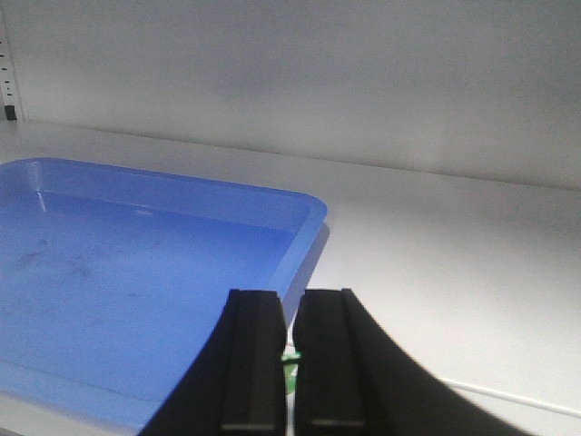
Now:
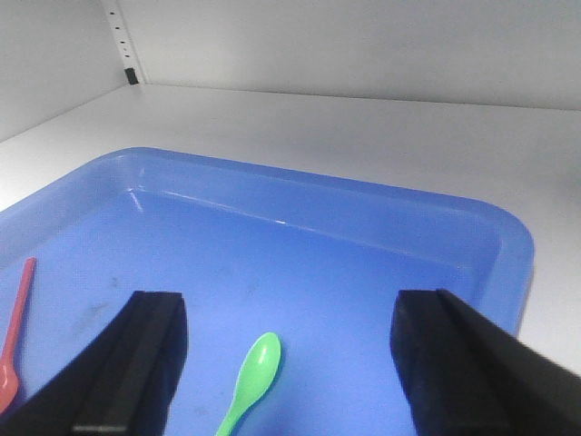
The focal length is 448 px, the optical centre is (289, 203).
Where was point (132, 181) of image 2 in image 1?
[39, 183]
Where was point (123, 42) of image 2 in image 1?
[7, 81]
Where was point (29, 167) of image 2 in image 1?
out of view
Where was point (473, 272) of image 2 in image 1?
[296, 231]
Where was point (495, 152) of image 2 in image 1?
[312, 180]
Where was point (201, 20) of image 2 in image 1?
[93, 74]
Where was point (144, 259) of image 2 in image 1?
[65, 230]
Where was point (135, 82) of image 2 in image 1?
[13, 118]
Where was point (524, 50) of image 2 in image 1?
[329, 122]
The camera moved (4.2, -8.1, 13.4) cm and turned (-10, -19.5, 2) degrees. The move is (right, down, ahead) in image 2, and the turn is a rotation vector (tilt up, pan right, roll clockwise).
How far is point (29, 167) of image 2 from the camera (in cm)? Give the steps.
Match in image 1: out of view, so can't triangulate
Depth by eye ≈ 47.0 cm
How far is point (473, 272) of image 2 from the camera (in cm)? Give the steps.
Match in image 1: (296, 231)
Lens distortion: small
Corrected for the turn = (296, 231) rotated by (10, 19.5, -2) degrees = (456, 148)
Shift in y = 148 - 272 = -124 px
Pixels from centre = 148 - 203 = -55 px
Depth = (focal length × move down - pixels from centre × move ahead) / shift = (448 × (-8.1) - (-55) × 13.4) / (-124) = (-3628.8 - (-737)) / (-124) = -2891.8 / (-124) = 23.3 cm
